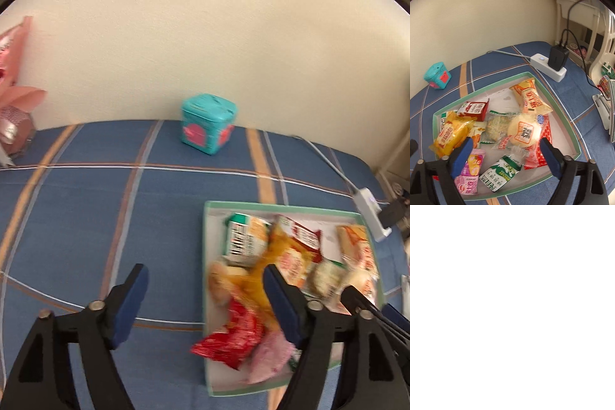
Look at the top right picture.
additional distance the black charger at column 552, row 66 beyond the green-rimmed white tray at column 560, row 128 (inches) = 2.2
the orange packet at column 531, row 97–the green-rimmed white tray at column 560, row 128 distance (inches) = 3.7
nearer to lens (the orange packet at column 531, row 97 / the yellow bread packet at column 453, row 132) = yellow bread packet
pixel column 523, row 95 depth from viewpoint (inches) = 7.6
